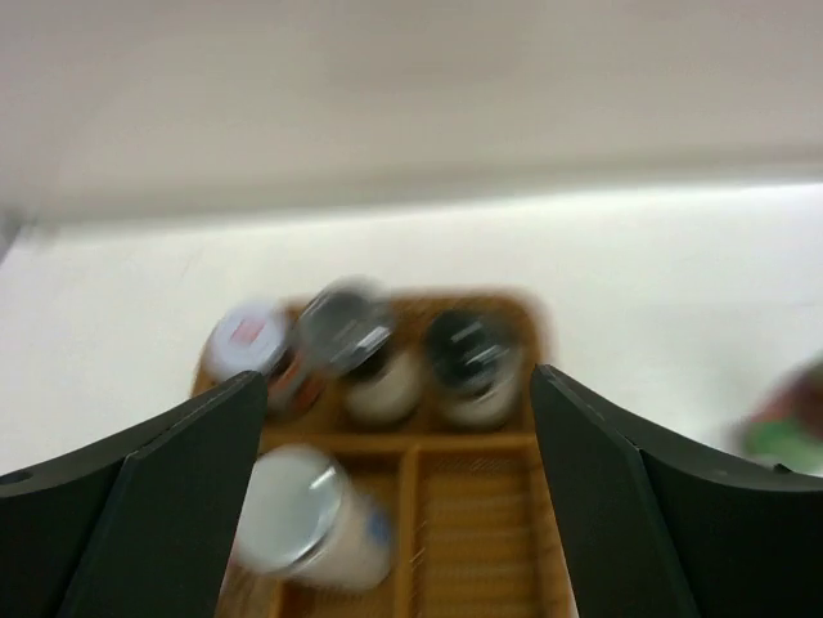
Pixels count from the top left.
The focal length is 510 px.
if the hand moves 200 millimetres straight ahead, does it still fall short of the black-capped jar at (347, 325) No.
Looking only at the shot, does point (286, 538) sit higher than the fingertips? No.
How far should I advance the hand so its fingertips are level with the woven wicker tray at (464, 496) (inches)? Approx. 2.4 inches.
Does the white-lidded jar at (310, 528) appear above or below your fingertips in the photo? Below.
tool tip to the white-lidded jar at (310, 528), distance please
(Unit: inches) Approx. 5.6 inches.
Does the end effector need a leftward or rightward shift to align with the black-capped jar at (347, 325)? Left.
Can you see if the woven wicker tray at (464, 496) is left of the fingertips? No.
